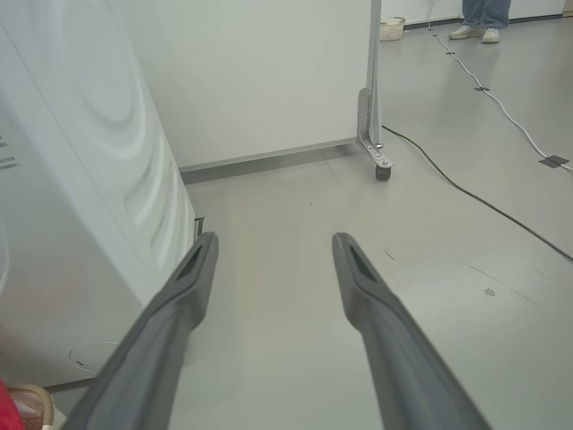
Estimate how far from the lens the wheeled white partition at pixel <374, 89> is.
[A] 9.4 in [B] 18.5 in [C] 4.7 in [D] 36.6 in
D
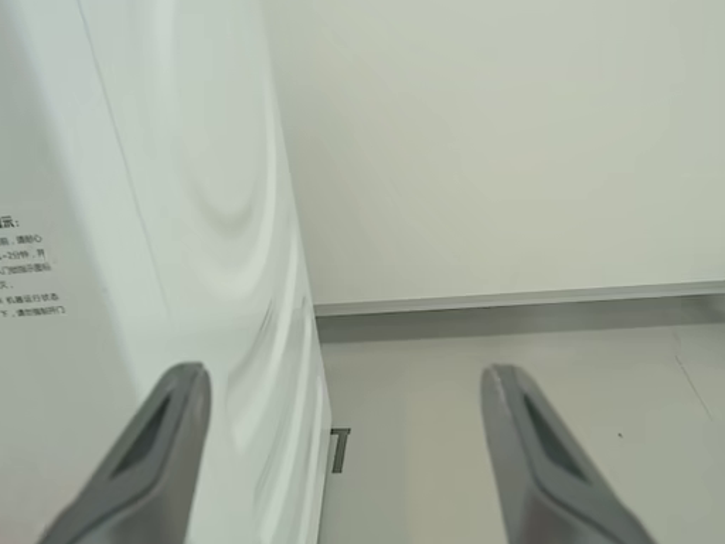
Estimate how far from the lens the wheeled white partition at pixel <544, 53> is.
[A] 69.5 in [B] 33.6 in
B
